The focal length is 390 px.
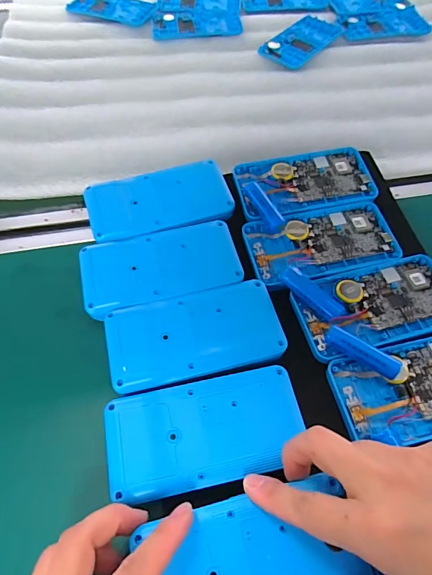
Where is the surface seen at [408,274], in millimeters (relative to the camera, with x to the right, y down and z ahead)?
(152, -10, 306)

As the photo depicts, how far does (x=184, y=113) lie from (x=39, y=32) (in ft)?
0.81

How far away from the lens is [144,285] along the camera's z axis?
11.43 inches

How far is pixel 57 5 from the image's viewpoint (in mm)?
527

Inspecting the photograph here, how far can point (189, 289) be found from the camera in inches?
11.37

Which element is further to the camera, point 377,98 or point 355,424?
point 377,98

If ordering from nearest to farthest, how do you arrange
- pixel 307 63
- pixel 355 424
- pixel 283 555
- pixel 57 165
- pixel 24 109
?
pixel 283 555 < pixel 355 424 < pixel 57 165 < pixel 24 109 < pixel 307 63

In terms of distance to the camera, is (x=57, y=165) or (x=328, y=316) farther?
(x=57, y=165)

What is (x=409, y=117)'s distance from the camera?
0.43m

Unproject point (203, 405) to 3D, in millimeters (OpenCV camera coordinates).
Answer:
(-8, 75, 247)

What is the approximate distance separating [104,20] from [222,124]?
0.854 ft

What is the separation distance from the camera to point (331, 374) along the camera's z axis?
0.26 m

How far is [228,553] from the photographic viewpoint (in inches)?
8.07

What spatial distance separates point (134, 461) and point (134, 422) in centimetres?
2.3

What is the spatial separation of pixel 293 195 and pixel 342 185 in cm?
4.7

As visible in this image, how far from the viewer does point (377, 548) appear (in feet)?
0.54

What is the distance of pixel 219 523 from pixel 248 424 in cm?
5.6

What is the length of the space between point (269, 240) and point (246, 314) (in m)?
0.08

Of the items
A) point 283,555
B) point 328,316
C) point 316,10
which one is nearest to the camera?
point 283,555

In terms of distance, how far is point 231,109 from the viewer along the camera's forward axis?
430 mm

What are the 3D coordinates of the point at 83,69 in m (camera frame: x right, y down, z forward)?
(-0.158, -0.259, 0.461)

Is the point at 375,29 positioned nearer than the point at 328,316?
No

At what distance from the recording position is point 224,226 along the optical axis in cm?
31.9
